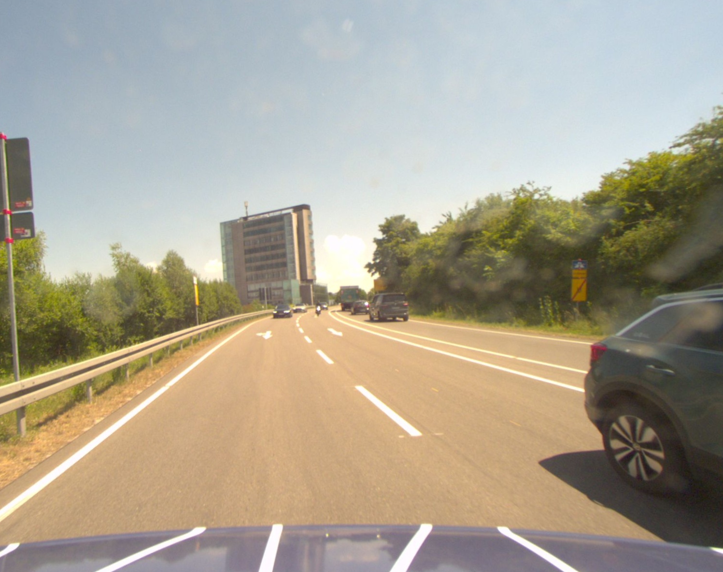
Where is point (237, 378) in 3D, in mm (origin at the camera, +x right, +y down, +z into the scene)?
(-2812, 2076, 9384)

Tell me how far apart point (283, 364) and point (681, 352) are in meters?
9.30

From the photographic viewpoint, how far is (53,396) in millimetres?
5245

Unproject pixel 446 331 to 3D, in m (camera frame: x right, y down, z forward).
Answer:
(3.58, 2.11, 20.99)

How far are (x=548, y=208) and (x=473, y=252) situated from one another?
680cm

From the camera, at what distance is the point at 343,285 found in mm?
61468

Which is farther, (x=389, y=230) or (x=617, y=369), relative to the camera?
(x=389, y=230)

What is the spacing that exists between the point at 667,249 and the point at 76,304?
28243mm

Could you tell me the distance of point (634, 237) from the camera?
1924 centimetres

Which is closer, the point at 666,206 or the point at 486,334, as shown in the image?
the point at 486,334

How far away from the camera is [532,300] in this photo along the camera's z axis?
26.6m

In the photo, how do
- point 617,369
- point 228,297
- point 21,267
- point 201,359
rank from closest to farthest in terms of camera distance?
point 617,369
point 201,359
point 21,267
point 228,297

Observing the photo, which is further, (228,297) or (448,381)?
(228,297)

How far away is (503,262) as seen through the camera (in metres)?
28.6

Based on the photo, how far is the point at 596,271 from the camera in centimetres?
2247

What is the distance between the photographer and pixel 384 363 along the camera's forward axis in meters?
11.5

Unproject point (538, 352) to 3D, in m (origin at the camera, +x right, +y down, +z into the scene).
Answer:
(1.75, 0.70, 4.96)

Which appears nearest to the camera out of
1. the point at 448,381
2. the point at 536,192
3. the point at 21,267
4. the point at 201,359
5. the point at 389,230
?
the point at 448,381

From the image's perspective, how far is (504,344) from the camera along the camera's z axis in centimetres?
558

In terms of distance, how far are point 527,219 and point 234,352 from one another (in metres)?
20.5

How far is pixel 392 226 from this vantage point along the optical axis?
194 feet

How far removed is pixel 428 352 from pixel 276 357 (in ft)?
14.7

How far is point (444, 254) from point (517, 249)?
14.8 metres
